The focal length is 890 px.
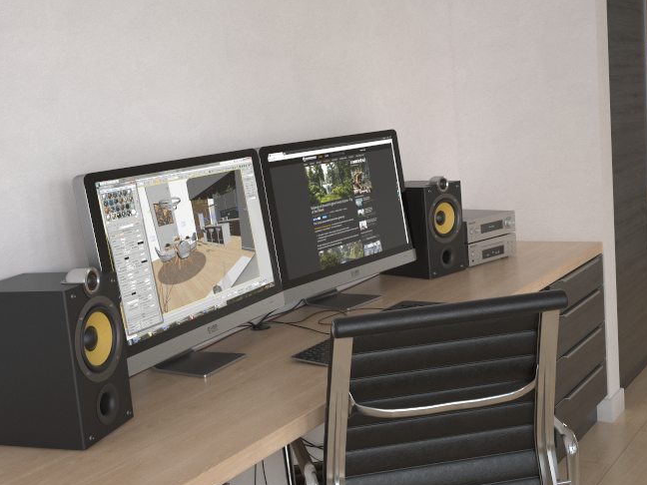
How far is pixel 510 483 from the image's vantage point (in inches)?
74.4

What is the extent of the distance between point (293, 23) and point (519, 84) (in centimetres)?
123

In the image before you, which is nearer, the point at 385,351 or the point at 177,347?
the point at 385,351

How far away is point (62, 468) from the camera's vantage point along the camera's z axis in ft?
5.41

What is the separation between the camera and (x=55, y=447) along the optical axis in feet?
5.73

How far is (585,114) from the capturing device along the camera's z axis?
3557mm

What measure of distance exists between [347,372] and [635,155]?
2.72 m

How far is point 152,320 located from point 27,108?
1.84ft

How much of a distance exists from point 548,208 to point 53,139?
2.28 meters

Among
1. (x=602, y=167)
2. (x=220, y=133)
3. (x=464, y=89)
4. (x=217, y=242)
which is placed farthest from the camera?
(x=464, y=89)

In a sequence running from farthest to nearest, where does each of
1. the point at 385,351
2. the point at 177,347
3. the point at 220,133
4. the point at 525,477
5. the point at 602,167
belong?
the point at 602,167
the point at 220,133
the point at 177,347
the point at 525,477
the point at 385,351

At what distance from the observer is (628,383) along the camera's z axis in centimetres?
414

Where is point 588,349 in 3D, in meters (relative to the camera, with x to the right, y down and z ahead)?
(1.02, 0.41, 3.47)

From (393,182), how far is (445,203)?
237mm

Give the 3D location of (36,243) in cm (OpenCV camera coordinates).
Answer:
(-66, 0, 199)

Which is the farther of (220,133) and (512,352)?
(220,133)

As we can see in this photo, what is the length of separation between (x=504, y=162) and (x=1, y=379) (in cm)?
253

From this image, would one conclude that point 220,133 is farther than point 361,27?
No

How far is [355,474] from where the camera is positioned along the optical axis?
71.8 inches

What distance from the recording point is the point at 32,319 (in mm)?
1712

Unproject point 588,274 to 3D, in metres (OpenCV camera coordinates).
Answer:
(1.01, 0.12, 3.46)

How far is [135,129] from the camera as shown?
88.4 inches

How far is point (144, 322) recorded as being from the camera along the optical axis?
79.5 inches
